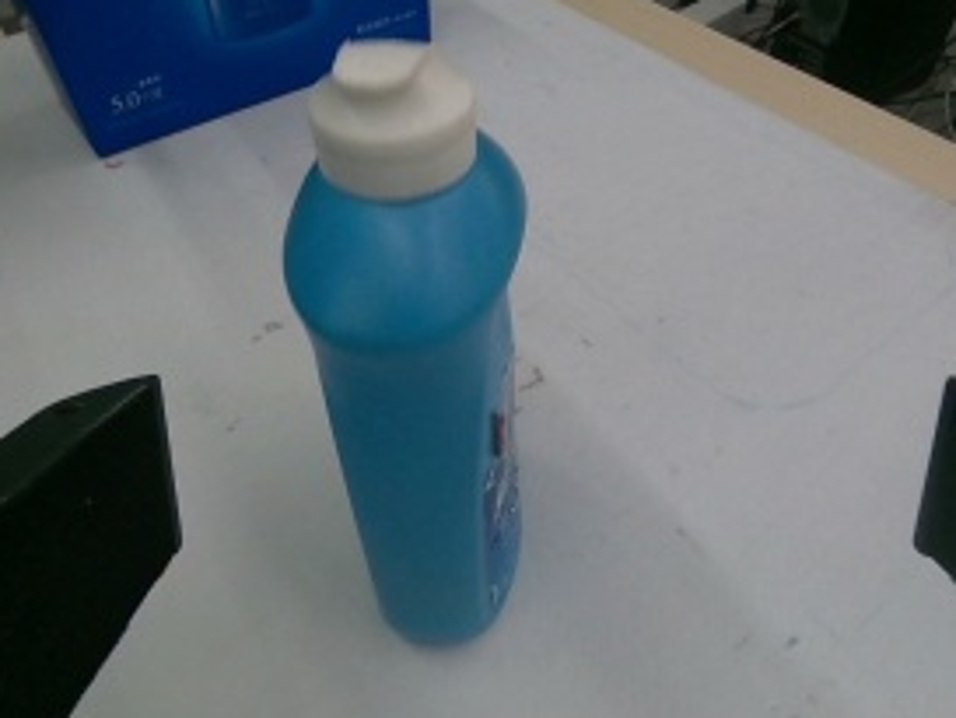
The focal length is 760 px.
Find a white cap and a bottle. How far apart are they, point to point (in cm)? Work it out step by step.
White cap: at (390, 103), depth ~ 13.4 cm
Bottle: at (411, 201), depth ~ 14.5 cm
Gap across the image ~ 1.5 cm
Depth gap = 14.5 - 13.4 = 1.1 cm
Distance = sqrt(gap across the image**2 + depth gap**2) = sqrt(1.5**2 + 1.1**2) = 1.9 cm
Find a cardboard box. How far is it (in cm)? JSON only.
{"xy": [190, 26], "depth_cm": 45.1}
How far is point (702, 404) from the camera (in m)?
0.329
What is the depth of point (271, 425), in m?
0.329
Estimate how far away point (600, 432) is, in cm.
32.2
